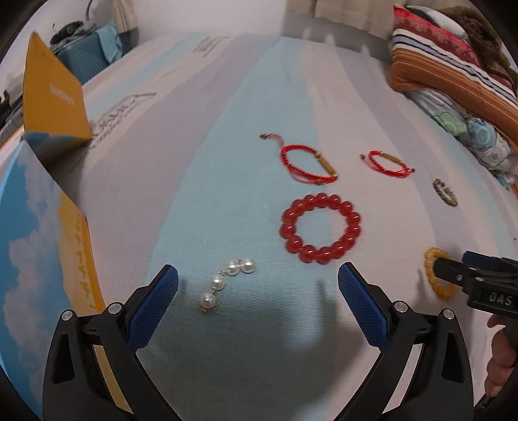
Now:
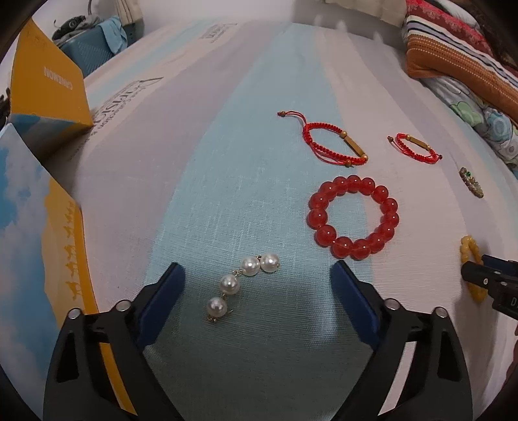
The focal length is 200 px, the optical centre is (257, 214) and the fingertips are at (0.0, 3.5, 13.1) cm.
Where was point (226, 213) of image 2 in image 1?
[214, 225]
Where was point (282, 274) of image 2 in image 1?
[258, 274]
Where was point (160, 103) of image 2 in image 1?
[155, 122]
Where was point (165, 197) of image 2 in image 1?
[162, 211]
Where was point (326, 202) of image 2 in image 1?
[296, 216]
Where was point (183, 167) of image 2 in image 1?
[177, 184]
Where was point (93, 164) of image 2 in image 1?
[95, 178]
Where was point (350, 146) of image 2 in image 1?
[322, 165]
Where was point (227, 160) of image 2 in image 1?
[215, 179]
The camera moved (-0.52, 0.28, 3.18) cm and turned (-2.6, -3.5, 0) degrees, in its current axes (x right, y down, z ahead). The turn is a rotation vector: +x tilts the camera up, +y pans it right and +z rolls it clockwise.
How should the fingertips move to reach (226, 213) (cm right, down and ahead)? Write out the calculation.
Match in image 1: (214, 225)
Lens distortion: small
Corrected for the turn = (214, 225) rotated by (2.6, 3.5, 0) degrees = (227, 216)
Shift in y = 216 − 213 = 3 px, too small to triangulate
Depth by eye ≈ 13.9 cm
Right of the camera = (x − centre x) × depth ÷ focal length = (226 − 257) × 13.9 ÷ 200 = -2.2 cm
Down from the camera = (y − centre y) × depth ÷ focal length = (213 − 214) × 13.9 ÷ 200 = -0.1 cm
Offset = (right, down, depth) − fingertips = (-2.2, -0.1, 13.9) − (0.0, 3.5, 13.1) = (-2.2, -3.6, 0.8) cm
If I closed now, would that point be between the fingertips? no
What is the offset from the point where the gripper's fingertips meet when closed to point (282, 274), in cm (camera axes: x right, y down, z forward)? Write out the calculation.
Match in image 1: (258, 274)
Lens distortion: small
Corrected for the turn = (258, 274) rotated by (2.6, 3.5, 0) degrees = (270, 264)
Shift in x = 270 − 282 = -12 px
Pixels from centre = 270 − 257 = 13 px
Depth = (focal length × move right − pixels from centre × move ahead) ÷ shift = (200 × (-0.52) − 13 × 3.18) ÷ (-12) = (-104 − 41.34) ÷ (-12) = -145.34 ÷ (-12) = 12.1 cm
Right of the camera ≈ 1.6 cm
Down from the camera ≈ 3.8 cm
Offset = (right, down, depth) − fingertips = (1.6, 3.8, 12.1) − (0.0, 3.5, 13.1) = (1.6, 0.3, -1.0) cm
If I closed now, would that point be between the fingertips? yes
